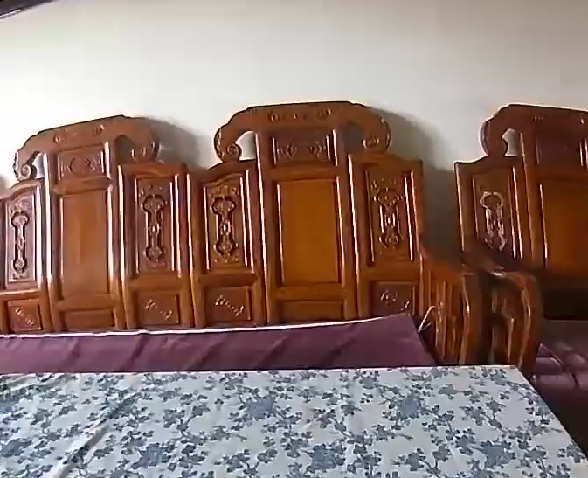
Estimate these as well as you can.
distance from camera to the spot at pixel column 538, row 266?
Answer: Roughly 150.5 cm
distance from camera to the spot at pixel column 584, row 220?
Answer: Roughly 150.2 cm
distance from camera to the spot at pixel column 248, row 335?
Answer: Roughly 143.7 cm
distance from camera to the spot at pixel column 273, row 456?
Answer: Roughly 64.3 cm
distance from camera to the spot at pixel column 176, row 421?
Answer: Roughly 74.6 cm
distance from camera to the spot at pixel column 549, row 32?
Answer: Roughly 152.1 cm
